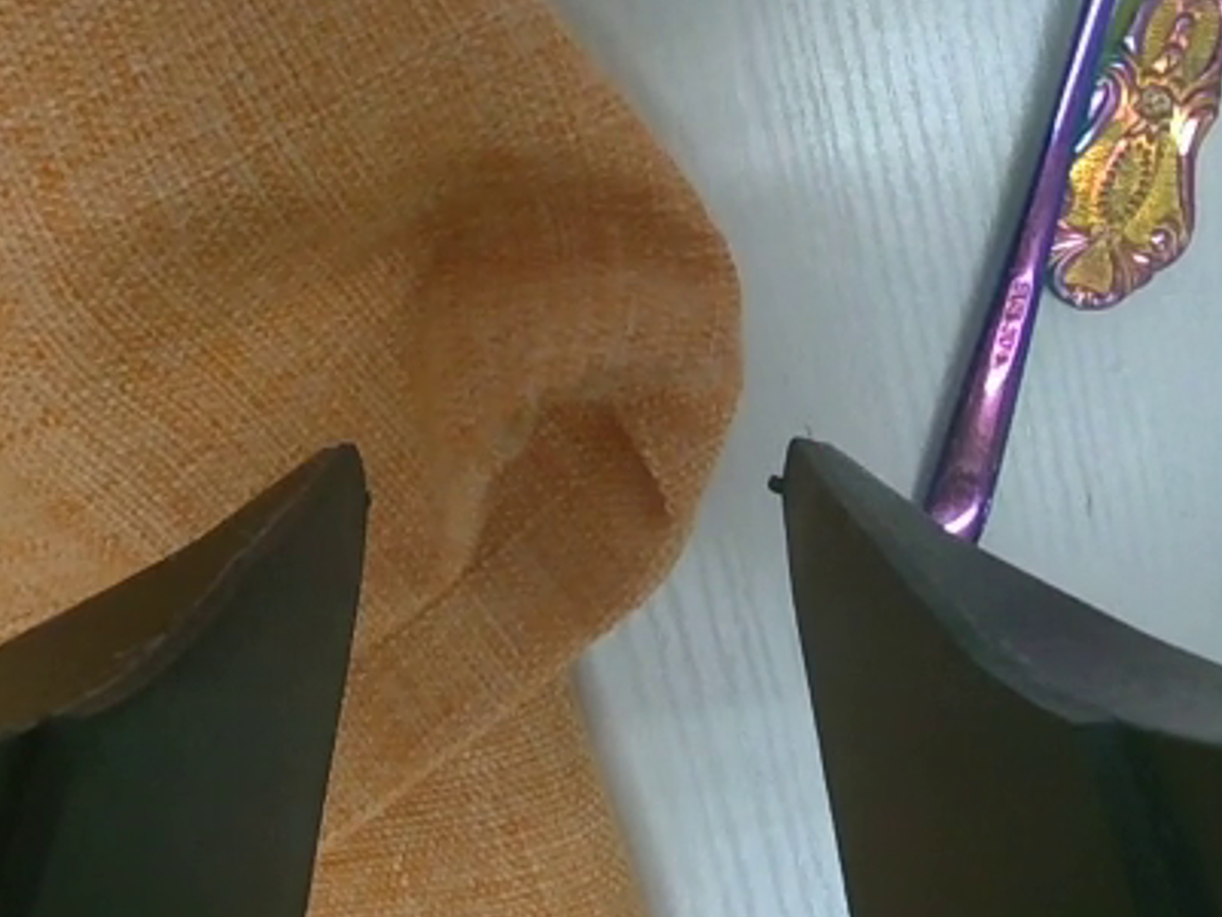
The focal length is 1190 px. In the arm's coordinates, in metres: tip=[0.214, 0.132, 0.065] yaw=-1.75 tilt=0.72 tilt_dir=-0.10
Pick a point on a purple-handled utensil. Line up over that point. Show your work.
Purple-handled utensil: at (982, 421)
Going straight down, the gripper lands at: (588, 418)
Gap right in the image ≈ 0.063 m
Gap up in the image ≈ -0.004 m
Image right, in the arm's axes = (cos(yaw), sin(yaw)) = (cos(-1.75), sin(-1.75)) = (-0.178, -0.984)
Image up, in the arm's axes = (-sin(yaw), cos(yaw)) = (0.984, -0.178)
Move = gap right × image right + gap up × image up = 0.063 × (-0.178, -0.984) + (-0.004) × (0.984, -0.178) = (-0.015, -0.061) m
New position = tip + move = (0.214, 0.132) + (-0.015, -0.061) = (0.199, 0.071) m
Length of the move = √((-0.015)² + (-0.061)²) = 0.063 m
Lined up before the move (within 0.02 m)? 0.063 ≥ 0.02, so no
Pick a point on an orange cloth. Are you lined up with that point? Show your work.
Orange cloth: at (102, 135)
Going straight down, the gripper lands at: (588, 418)
Gap right in the image ≈ -0.069 m
Gap up in the image ≈ 0.042 m
Image right, in the arm's axes = (cos(yaw), sin(yaw)) = (cos(-1.75), sin(-1.75)) = (-0.178, -0.984)
Image up, in the arm's axes = (-sin(yaw), cos(yaw)) = (0.984, -0.178)
Move = gap right × image right + gap up × image up = -0.069 × (-0.178, -0.984) + 0.042 × (0.984, -0.178) = (0.054, 0.060) m
New position = tip + move = (0.214, 0.132) + (0.054, 0.060) = (0.268, 0.192) m
Length of the move = √(0.054² + 0.060²) = 0.081 m
Lined up (within 0.02 m)? 0.081 ≥ 0.02, so no
